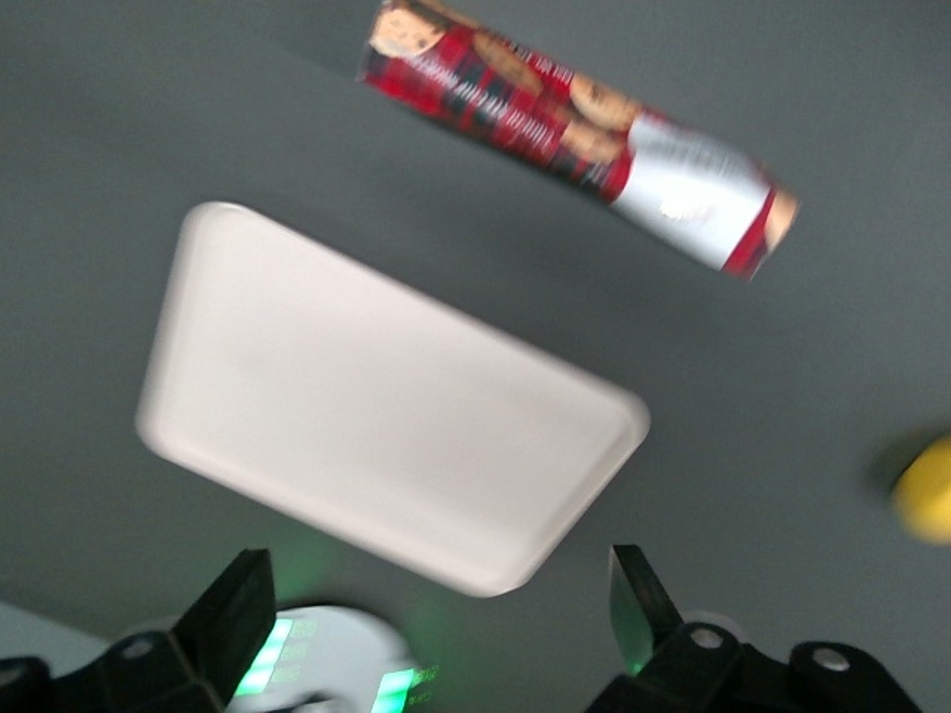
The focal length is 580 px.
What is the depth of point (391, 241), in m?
0.42
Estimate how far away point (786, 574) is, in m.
0.52
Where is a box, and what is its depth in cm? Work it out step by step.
Pixel: (563, 128)
Opposite edges: (373, 24), (781, 239)
Size in pixels = sqrt((781 - 373)^2 + (239 - 24)^2) = 461 px
Physical size ≈ 26.0 cm
Distance = focal length * physical size / size in pixels = 580 * 26.0 / 461 = 32.7 cm
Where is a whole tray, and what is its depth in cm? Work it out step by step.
Pixel: (387, 395)
Opposite edges: (161, 312), (581, 514)
Size in pixels = sqrt((581 - 161)^2 + (514 - 312)^2) = 466 px
Physical size ≈ 39.9 cm
Distance = focal length * physical size / size in pixels = 580 * 39.9 / 466 = 49.7 cm
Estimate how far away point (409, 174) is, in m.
0.40
